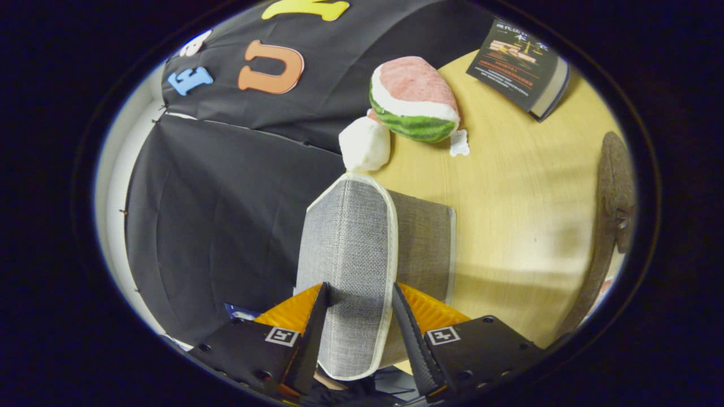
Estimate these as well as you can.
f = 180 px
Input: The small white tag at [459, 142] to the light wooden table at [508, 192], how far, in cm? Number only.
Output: 14.0
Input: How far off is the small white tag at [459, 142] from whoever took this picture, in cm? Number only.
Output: 26.8
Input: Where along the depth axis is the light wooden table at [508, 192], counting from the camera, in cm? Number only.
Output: 17.9
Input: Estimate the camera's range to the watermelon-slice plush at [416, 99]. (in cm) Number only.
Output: 22.0
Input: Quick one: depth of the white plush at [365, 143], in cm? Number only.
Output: 38.7
